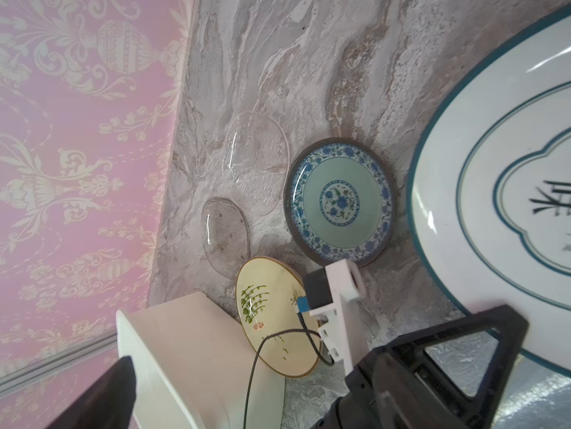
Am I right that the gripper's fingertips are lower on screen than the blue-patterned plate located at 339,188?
yep

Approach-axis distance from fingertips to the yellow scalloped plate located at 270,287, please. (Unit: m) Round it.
0.29

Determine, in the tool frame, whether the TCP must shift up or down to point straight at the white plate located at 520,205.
up

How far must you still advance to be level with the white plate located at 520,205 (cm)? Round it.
8

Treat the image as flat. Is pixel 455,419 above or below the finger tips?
below

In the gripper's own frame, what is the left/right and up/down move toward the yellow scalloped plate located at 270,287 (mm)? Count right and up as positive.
(+33, -214)

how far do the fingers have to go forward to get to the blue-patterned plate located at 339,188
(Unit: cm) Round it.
25

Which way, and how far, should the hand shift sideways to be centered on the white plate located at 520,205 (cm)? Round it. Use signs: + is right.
+16

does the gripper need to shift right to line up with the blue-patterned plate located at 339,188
yep

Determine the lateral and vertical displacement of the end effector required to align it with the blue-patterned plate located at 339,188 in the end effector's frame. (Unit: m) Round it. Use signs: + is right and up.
(+0.11, -0.03)

